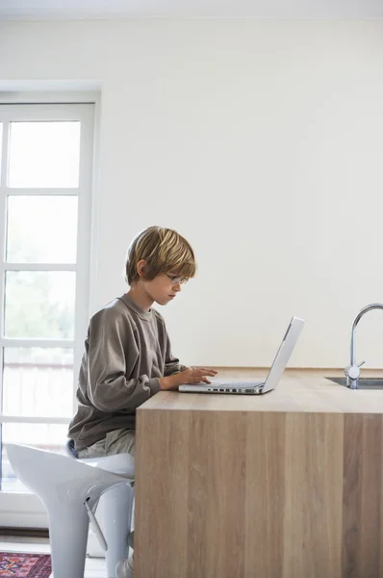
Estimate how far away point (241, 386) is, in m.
1.62
